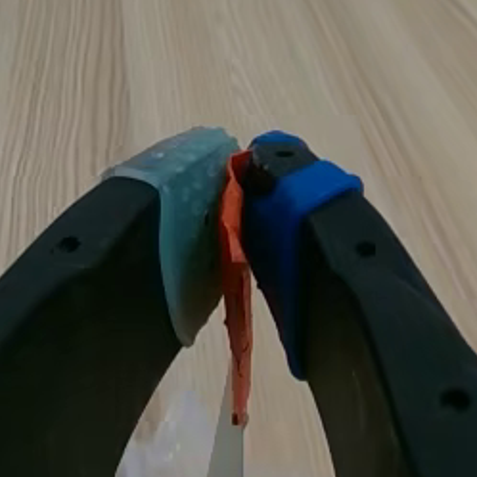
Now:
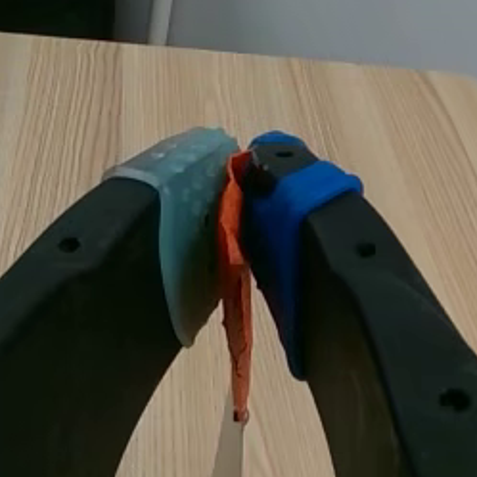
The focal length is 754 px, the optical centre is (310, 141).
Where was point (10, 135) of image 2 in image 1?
[3, 65]
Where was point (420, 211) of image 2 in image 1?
[465, 114]
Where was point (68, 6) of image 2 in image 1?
out of view
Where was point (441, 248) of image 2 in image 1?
out of view
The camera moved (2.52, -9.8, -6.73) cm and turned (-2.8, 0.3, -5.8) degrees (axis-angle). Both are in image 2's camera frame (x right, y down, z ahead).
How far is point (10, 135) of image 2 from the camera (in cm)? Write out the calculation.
Match in image 1: (3, 65)
Lens distortion: small
Corrected for the turn = (3, 65) rotated by (2.8, -0.3, 5.8) degrees = (7, -4)
Disparity in y = -4 - 135 = -139 px
Pixels from centre = -4 - 141 = -145 px
Depth = (focal length * move down - pixels from centre * move ahead) / disparity = (754 * (-9.8) - (-145) * (-6.73)) / (-139) = (-7389.2 - 975.85) / (-139) = -8365.05 / (-139) = 60.2 cm
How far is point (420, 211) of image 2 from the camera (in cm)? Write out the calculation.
Match in image 1: (465, 114)
Lens distortion: small
Corrected for the turn = (465, 114) rotated by (2.8, -0.3, 5.8) degrees = (465, 93)
Disparity in y = 93 - 211 = -118 px
Pixels from centre = 93 - 141 = -48 px
Depth = (focal length * move down - pixels from centre * move ahead) / disparity = (754 * (-9.8) - (-48) * (-6.73)) / (-118) = (-7389.2 - 323.04) / (-118) = -7712.24 / (-118) = 65.4 cm
